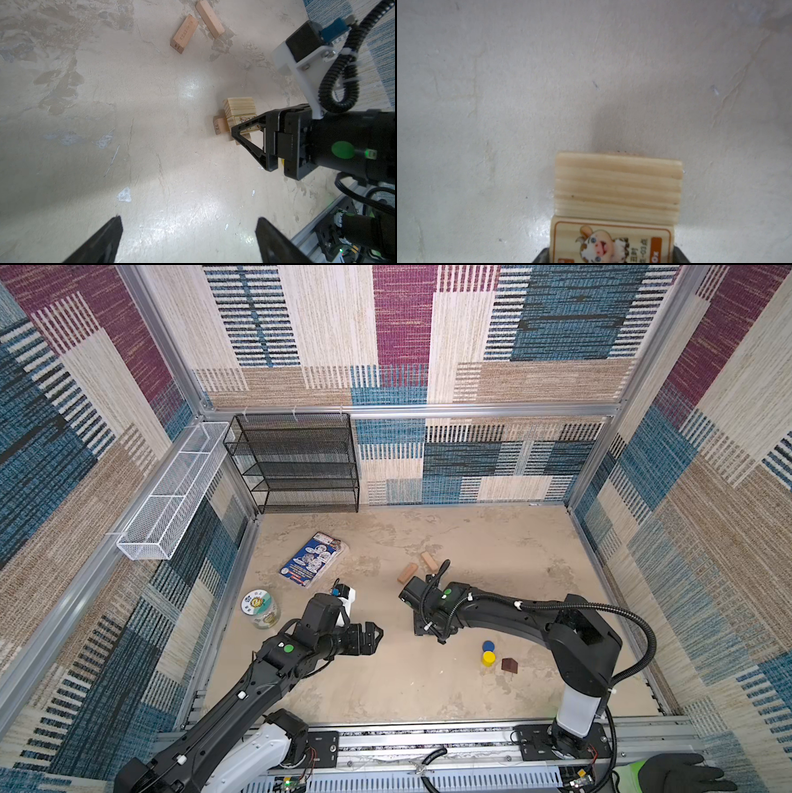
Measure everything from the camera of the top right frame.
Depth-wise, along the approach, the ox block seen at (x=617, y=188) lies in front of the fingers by 0.8 cm.
